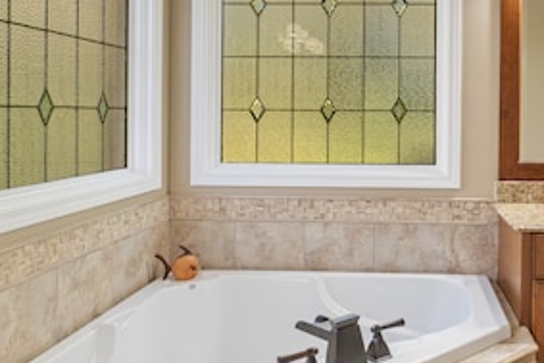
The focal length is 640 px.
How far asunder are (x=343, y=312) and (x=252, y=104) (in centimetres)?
103

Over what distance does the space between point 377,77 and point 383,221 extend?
67 cm

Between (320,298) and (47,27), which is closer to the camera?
(47,27)

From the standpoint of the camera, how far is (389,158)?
9.72 ft

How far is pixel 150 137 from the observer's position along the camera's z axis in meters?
2.90

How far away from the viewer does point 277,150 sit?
3.07 metres

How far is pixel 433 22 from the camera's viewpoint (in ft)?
9.25

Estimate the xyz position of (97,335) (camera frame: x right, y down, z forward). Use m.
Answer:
(-0.54, 0.49, 2.34)

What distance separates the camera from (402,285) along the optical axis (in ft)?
9.10

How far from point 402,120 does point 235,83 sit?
0.80 metres

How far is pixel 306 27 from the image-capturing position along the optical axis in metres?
2.97

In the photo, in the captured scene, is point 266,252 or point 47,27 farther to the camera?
point 266,252

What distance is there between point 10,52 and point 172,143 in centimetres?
107

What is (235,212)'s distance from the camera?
303cm

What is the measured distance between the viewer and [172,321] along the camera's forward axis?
108 inches

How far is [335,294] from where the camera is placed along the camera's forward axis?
2820 mm

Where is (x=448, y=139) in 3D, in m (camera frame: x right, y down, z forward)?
(0.79, -0.19, 2.80)

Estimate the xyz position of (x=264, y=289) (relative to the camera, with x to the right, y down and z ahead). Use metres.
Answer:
(-0.01, 0.45, 2.88)

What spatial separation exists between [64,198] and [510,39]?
1872 mm

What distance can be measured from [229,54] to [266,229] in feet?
2.71

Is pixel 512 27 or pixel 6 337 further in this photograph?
pixel 512 27
